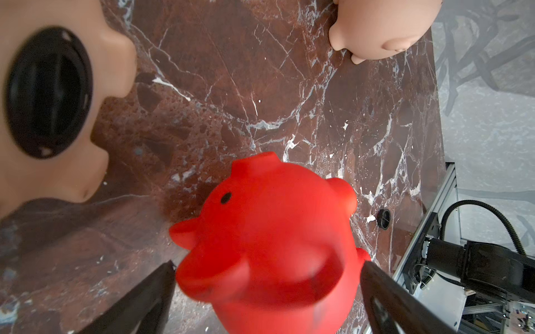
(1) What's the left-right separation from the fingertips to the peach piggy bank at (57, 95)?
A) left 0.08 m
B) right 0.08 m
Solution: A) left 0.08 m
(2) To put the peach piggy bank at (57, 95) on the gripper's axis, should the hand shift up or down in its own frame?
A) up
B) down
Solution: A) up
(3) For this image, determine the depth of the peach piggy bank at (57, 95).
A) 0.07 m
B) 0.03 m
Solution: A) 0.07 m
